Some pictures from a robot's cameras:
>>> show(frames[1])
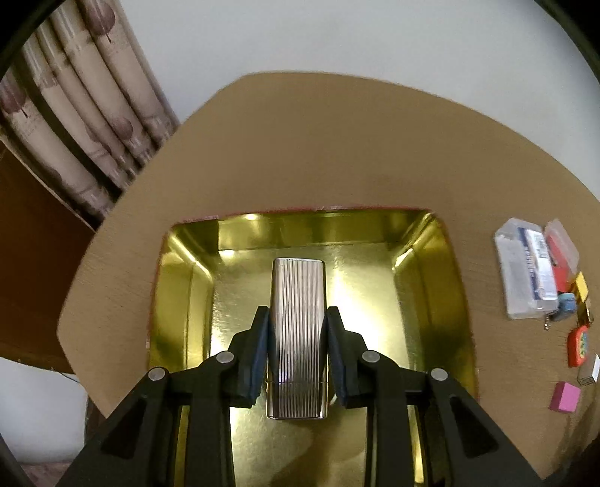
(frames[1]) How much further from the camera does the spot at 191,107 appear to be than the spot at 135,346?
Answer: 374 mm
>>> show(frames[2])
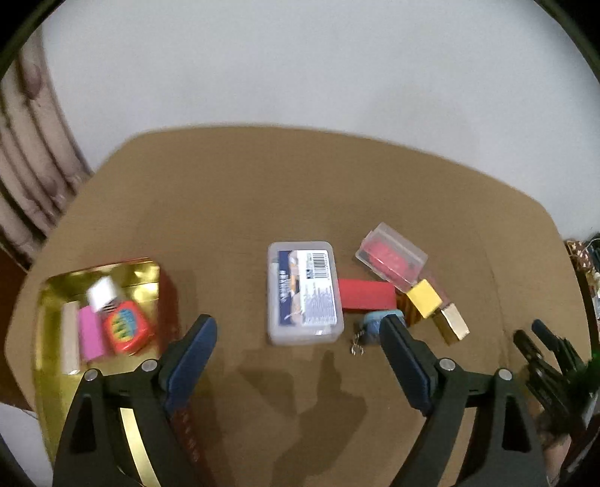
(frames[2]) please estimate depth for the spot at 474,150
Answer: 358 mm
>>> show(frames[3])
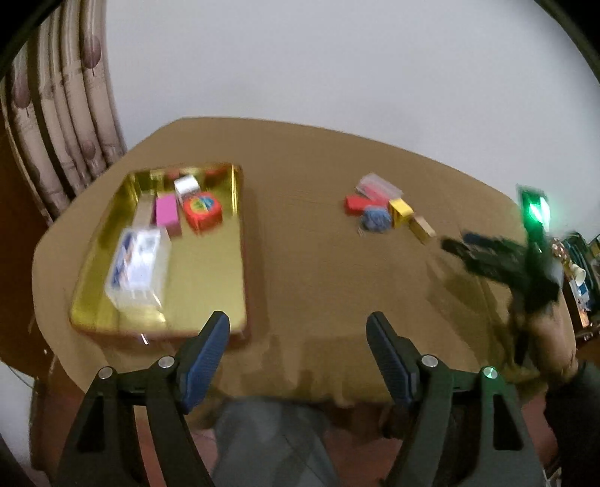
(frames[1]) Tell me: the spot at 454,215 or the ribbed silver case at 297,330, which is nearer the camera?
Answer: The ribbed silver case at 297,330
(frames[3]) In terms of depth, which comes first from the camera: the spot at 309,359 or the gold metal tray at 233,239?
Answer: The spot at 309,359
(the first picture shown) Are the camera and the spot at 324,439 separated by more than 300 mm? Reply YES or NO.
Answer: NO
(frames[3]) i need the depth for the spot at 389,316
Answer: 240 mm
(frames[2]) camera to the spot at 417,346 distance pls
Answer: 80 mm
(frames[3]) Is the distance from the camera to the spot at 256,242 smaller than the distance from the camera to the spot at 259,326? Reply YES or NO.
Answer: NO
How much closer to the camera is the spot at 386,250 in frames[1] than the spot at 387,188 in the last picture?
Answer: 185 mm
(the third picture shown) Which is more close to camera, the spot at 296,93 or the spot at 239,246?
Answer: The spot at 239,246
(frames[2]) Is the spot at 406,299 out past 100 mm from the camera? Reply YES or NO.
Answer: YES
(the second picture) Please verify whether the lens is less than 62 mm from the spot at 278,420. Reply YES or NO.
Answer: NO
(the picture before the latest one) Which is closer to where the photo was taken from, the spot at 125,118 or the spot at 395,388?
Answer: The spot at 395,388
